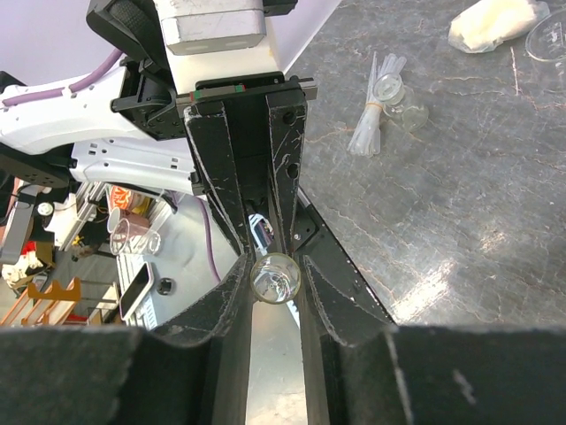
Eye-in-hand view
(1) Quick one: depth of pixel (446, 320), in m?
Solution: About 0.397 m
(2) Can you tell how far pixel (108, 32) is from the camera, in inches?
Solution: About 9.0 in
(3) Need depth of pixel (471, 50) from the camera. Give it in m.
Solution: About 0.437 m
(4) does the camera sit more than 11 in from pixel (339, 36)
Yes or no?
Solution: Yes
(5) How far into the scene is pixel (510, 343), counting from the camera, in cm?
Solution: About 3.4 cm
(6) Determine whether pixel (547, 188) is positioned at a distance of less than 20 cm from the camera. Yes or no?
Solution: No
